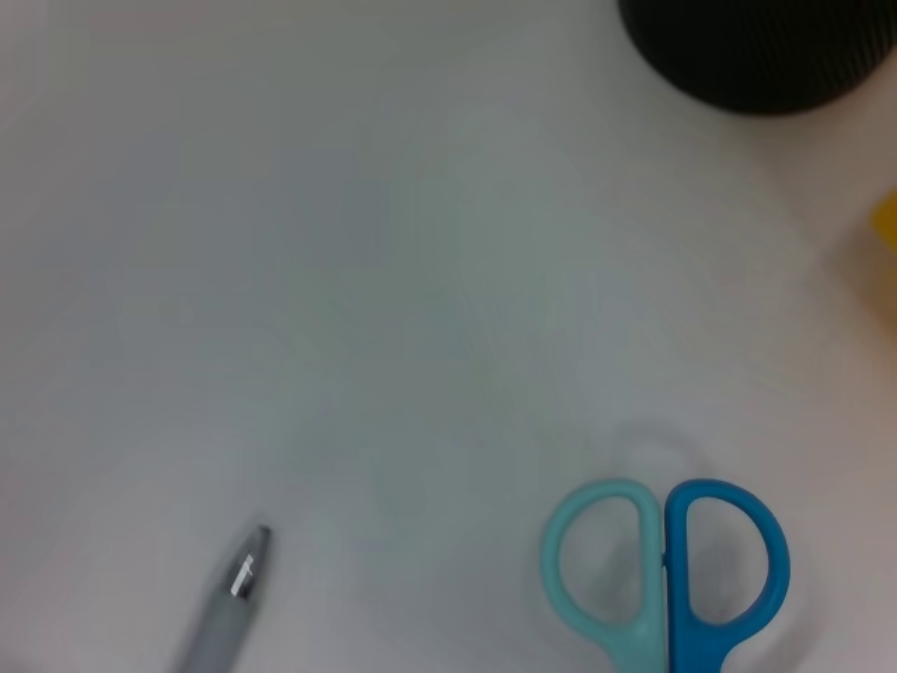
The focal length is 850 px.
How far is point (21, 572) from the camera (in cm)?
21.5
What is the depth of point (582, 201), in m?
0.230
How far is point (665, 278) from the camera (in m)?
0.225
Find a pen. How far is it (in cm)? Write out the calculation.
Location: (213, 651)
Edge pixels: (212, 595), (253, 614)
Size in pixels = sqrt((253 - 212)**2 + (614 - 595)**2) = 45 px
True size ~ 1.1 cm
Distance from the camera = focal length * true size / size in pixels = 850 * 1.1 / 45 = 20.8 cm
